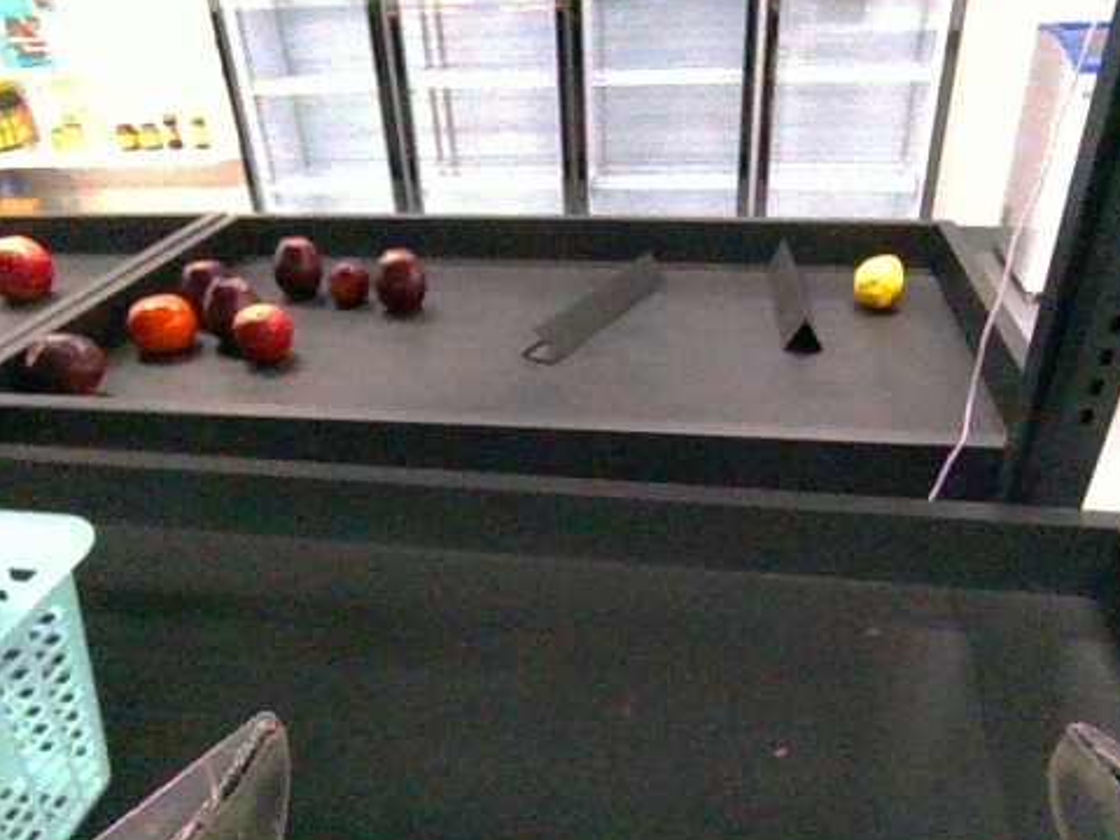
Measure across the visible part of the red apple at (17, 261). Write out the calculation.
True size ≈ 10.3 cm
Endpoints: (17, 236), (17, 302)
Apparent size = 302 − 236 = 66 px
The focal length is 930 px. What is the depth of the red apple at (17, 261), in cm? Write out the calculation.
Depth = focal length × true size ÷ apparent size = 930 × 10.3 ÷ 66 = 145.1 cm
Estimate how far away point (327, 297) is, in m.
1.429
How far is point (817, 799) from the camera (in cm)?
60.3
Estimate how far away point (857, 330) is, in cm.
125.2
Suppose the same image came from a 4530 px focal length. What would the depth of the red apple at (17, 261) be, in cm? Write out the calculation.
Depth = focal length × true size ÷ apparent size = 4530 × 10.3 ÷ 66 = 707.0 cm
